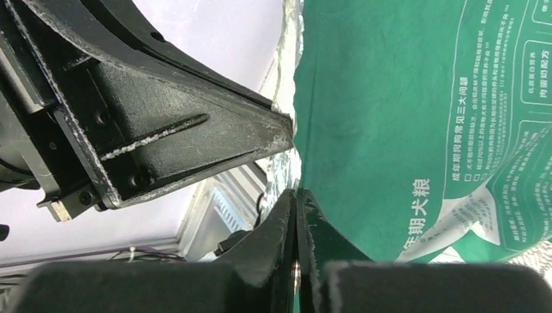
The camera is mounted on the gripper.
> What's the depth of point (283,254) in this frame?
8.6 centimeters
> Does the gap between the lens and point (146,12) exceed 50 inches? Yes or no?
no
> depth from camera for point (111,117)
16.6 centimeters
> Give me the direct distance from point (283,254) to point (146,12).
56.0 centimeters
